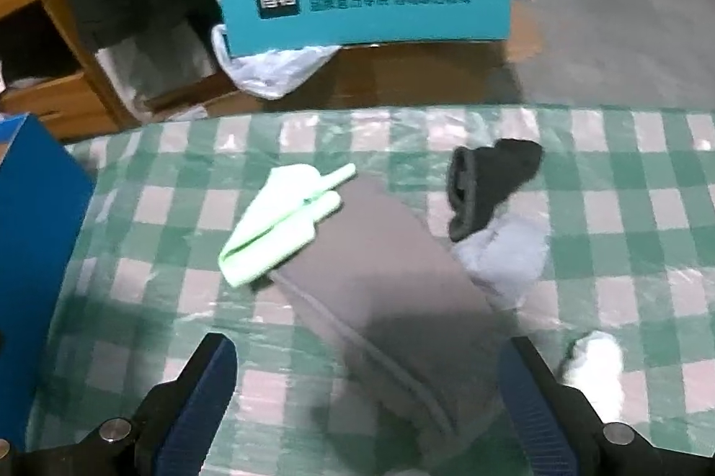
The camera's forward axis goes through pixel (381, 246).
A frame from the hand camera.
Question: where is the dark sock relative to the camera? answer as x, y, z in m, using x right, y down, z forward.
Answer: (0.078, -0.026, 0.281)

